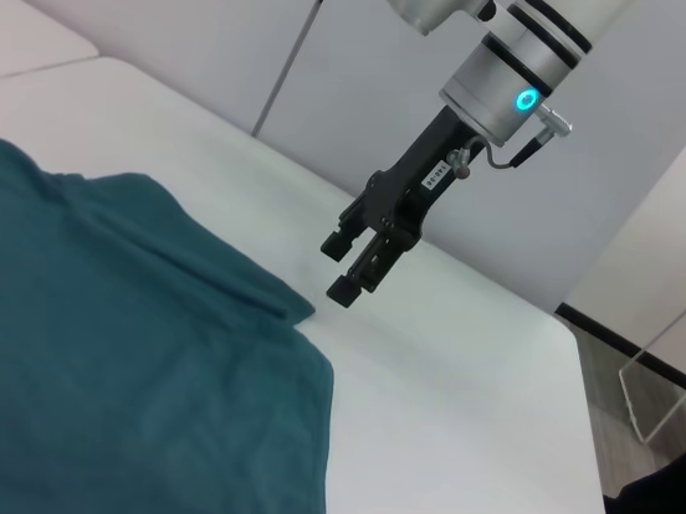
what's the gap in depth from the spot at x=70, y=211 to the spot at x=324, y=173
29.8 cm
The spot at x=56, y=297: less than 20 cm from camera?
no
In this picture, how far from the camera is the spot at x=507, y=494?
50.4 cm
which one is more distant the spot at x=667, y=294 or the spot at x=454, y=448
the spot at x=667, y=294
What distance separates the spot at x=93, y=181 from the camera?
55.9 cm
